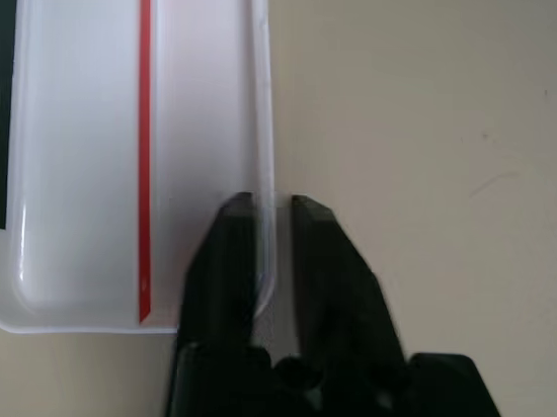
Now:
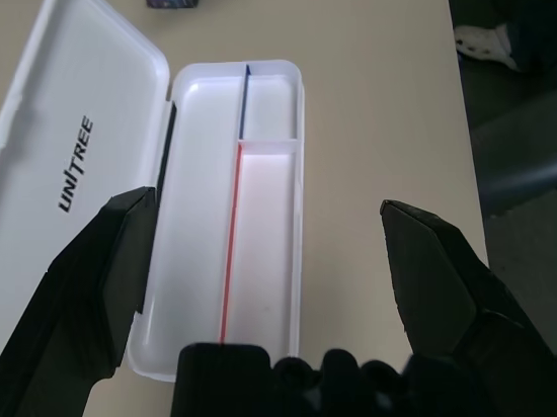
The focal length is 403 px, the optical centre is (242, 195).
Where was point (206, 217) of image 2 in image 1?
[98, 52]
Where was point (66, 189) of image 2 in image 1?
out of view
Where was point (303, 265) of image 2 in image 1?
[276, 117]
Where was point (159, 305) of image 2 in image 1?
[35, 211]
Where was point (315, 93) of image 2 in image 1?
out of view
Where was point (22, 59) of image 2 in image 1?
out of view
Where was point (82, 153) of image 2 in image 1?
out of view
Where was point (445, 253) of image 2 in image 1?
on the gripper
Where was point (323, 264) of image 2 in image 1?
[310, 111]
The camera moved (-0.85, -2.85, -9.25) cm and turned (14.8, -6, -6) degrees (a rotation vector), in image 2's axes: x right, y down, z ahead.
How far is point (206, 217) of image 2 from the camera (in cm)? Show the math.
Same point in image 1: (98, 52)
Lens distortion: small
With the camera's turn undone = (98, 52) rotated by (-14.8, 6, 6) degrees = (160, 153)
Parallax in y = 153 - 217 = -64 px
Pixels from centre = 153 - 195 = -42 px
Depth = (focal length × move down - pixels from centre × move ahead) / parallax = (403 × (-2.85) - (-42) × (-9.25)) / (-64) = (-1148.55 - 388.5) / (-64) = -1537.05 / (-64) = 24.0 cm
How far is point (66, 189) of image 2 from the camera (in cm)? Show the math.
Same point in image 1: out of view, so can't triangulate
Depth by eye ≈ 20.1 cm
